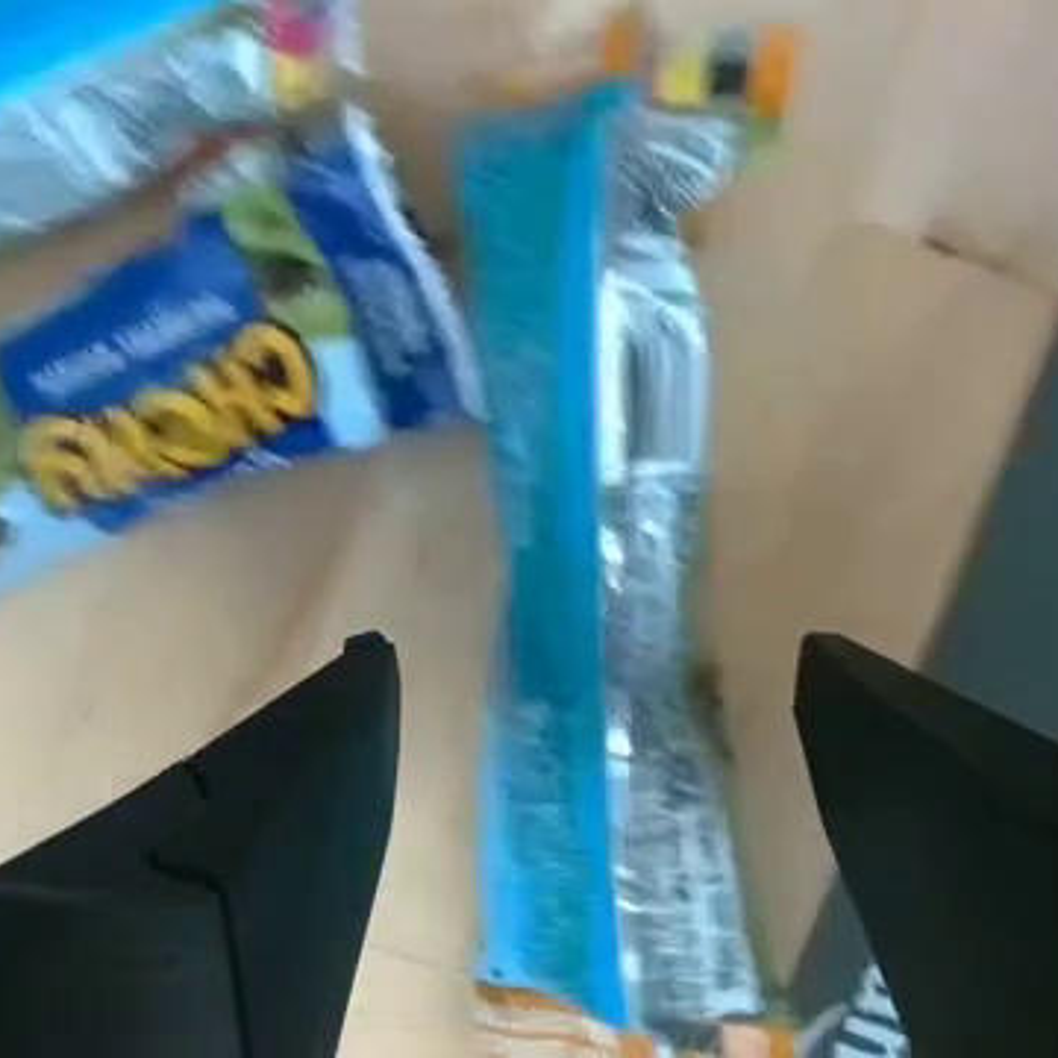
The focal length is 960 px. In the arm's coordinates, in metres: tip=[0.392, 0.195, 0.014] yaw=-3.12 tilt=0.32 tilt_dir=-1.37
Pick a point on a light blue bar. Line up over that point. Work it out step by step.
Light blue bar: pixel (580, 559)
Going straight down, the gripper lands at: (623, 685)
Error right in the image: about -0.006 m
Error up in the image: about 0.015 m
Image right, in the arm's axes = (cos(yaw), sin(yaw)) = (cos(-3.12), sin(-3.12)) = (-1.000, -0.022)
Image up, in the arm's axes = (-sin(yaw), cos(yaw)) = (0.022, -1.000)
Move = error right * image right + error up * image up = -0.006 * (-1.000, -0.022) + 0.015 * (0.022, -1.000) = (0.006, -0.015) m
Target = tip + move = (0.392, 0.195) + (0.006, -0.015) = (0.398, 0.180) m
Distance to move = sqrt(0.006^2 + (-0.015)^2) = 0.016 m
Lined up before the move (within 0.02 m)? 0.016 < 0.02, so yes
